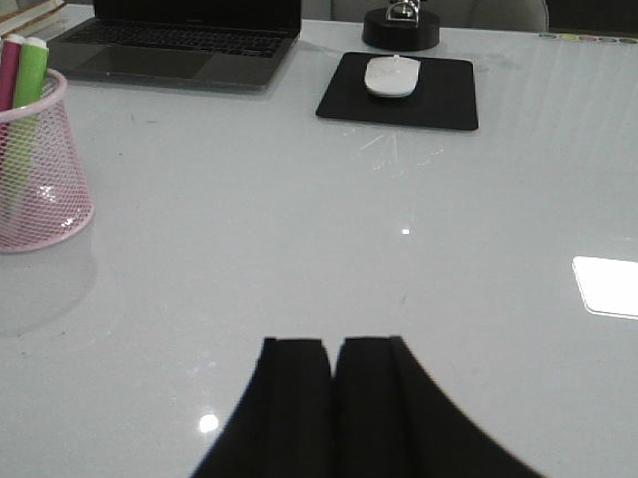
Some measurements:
Tell me the distance from the viewpoint to the pink holder near x=26, y=172.
The distance from the camera to the pink holder near x=26, y=172 is 348 millimetres.
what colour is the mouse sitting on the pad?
the mouse is white.
Is the camera closer to the surface at x=104, y=169 than to the green marker near x=28, y=77? Yes or no?
No.
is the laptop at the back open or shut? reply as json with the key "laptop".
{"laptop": "open"}
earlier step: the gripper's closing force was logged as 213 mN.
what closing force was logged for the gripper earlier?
the logged closing force was 213 mN.
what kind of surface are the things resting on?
they're on a smooth, shiny, light-coloured tabletop.
